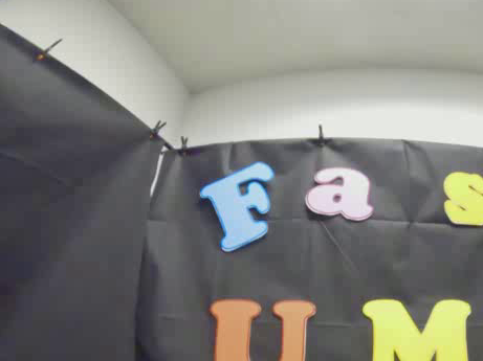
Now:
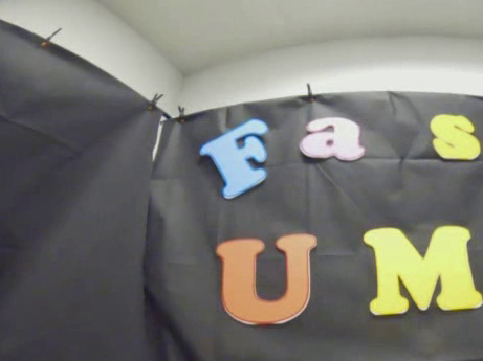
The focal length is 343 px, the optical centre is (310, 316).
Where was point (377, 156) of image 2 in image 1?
[385, 217]
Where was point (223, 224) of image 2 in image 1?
[219, 279]
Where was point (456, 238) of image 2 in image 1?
[456, 312]
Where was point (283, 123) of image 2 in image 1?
[290, 169]
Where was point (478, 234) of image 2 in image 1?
[478, 309]
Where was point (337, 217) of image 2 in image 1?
[338, 283]
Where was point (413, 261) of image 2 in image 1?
[410, 335]
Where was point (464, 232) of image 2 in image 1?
[465, 307]
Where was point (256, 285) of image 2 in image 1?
[250, 349]
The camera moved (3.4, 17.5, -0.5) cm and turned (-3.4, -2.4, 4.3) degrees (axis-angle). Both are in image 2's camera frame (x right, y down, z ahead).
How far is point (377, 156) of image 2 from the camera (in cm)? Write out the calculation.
Match in image 1: (385, 217)
Lens distortion: too large to triangulate
Estimated depth ≈ 108.4 cm
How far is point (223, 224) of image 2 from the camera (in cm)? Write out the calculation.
Match in image 1: (219, 279)
Lens distortion: too large to triangulate
Estimated depth ≈ 111.1 cm
